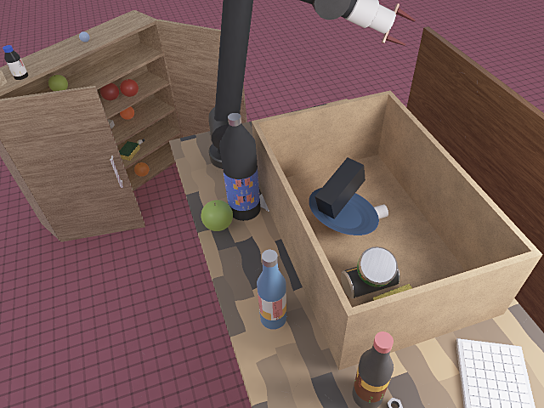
Prompt: Let me know the depth of the plate @ [349, 217]. A rough figure will do.
Response: approximately 46 inches

Prompt: Report the depth value at the bottle @ [240, 169]. A rough figure will do.
Response: approximately 43 inches

Prompt: Taking 60 inches as the threshold, is the can @ [376, 266] beyond it from the camera?
Response: no

Prompt: Of the two, the spot at [487, 402] and the block @ [340, 188], which one is farther back?
Response: the block @ [340, 188]

Prompt: Please identify which of the spot at [383, 303] and the spot at [111, 88] is nearest the camera.
Response: the spot at [383, 303]

